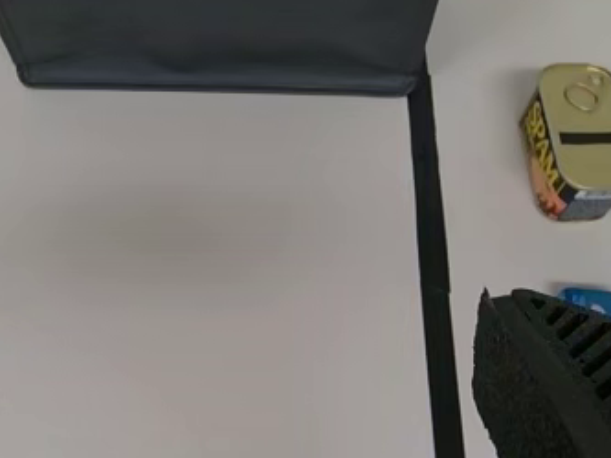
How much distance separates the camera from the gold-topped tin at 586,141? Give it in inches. about 18.9 in
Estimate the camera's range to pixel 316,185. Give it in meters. about 0.504 m
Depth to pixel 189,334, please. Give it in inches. about 17.7 in
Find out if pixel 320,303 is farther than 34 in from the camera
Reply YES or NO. NO
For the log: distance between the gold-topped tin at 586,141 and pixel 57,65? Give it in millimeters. about 369 mm
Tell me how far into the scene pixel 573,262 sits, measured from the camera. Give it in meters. about 0.488 m
